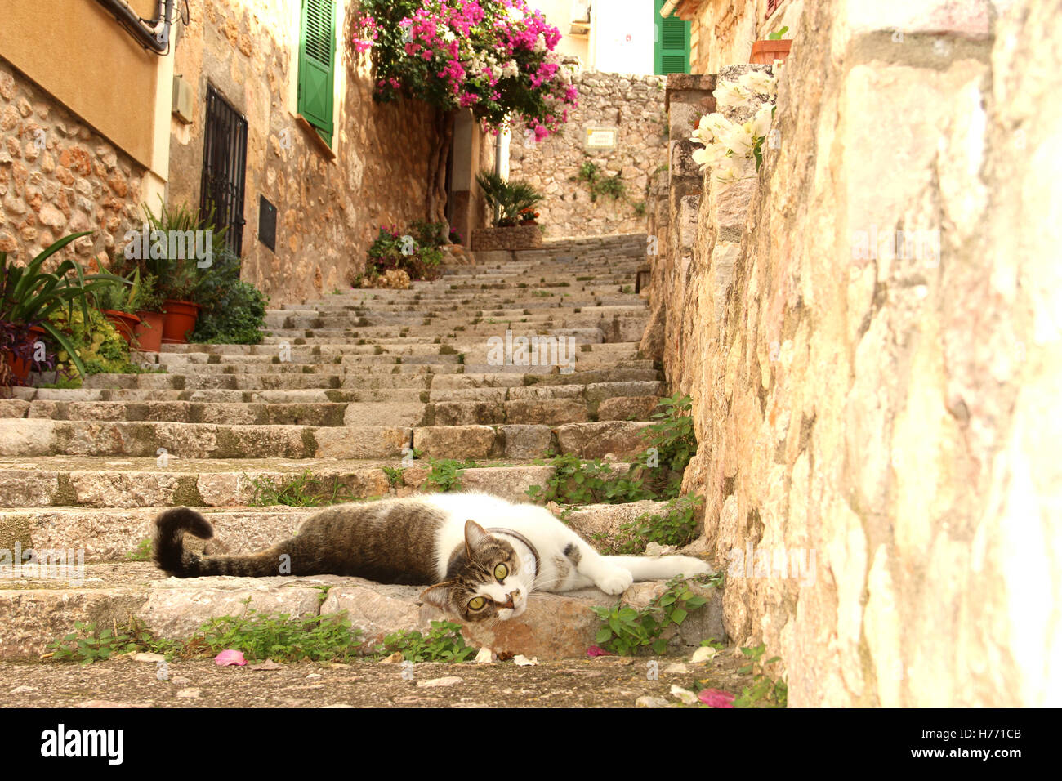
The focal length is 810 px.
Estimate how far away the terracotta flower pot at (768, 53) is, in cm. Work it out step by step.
Opposite edges: (750, 51), (789, 51)
Physical size ≈ 19.5 cm
Apparent size = 789 - 750 = 39 px
Depth = focal length * physical size / apparent size = 810 * 19.5 / 39 = 405.0 cm
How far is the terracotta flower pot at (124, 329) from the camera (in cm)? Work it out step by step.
Opposite edges: (104, 309), (133, 344)
Physical size ≈ 33.6 cm
Apparent size = sqrt((133 - 104)^2 + (344 - 309)^2) = 45 px
Depth = focal length * physical size / apparent size = 810 * 33.6 / 45 = 604.8 cm
